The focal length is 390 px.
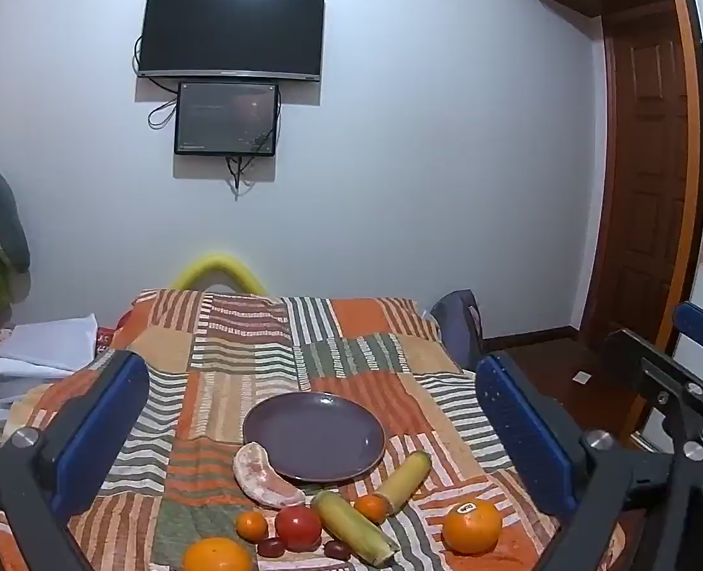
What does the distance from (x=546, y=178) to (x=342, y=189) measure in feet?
3.793

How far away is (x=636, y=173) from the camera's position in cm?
169.6

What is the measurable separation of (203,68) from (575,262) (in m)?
2.252

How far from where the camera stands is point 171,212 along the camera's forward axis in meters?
1.450

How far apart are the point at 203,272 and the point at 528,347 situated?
1.829 meters

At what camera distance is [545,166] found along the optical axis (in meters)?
1.882

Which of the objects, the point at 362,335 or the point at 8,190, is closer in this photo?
the point at 362,335

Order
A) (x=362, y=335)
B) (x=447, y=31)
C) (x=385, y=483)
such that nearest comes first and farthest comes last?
(x=385, y=483) < (x=362, y=335) < (x=447, y=31)

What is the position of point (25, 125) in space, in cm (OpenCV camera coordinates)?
(-137.5, -64.2, 113.3)

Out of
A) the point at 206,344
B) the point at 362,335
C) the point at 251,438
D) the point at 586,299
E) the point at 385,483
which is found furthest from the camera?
the point at 586,299

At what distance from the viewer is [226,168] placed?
146.1 centimetres

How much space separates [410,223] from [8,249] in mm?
1783

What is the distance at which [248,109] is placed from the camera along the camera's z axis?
133.9cm

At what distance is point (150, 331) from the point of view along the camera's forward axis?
0.684 m

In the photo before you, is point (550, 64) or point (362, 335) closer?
point (362, 335)

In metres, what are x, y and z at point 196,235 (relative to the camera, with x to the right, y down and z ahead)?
(-0.632, -0.196, 1.509)

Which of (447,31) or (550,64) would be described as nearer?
(447,31)

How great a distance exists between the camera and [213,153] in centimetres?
135.7

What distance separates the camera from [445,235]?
1.820 metres

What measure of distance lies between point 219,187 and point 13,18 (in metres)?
1.340

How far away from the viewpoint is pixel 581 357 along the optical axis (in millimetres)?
2025

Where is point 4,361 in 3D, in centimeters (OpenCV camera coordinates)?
(-72.2, 19.0, 58.3)

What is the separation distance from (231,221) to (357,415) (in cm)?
117.3
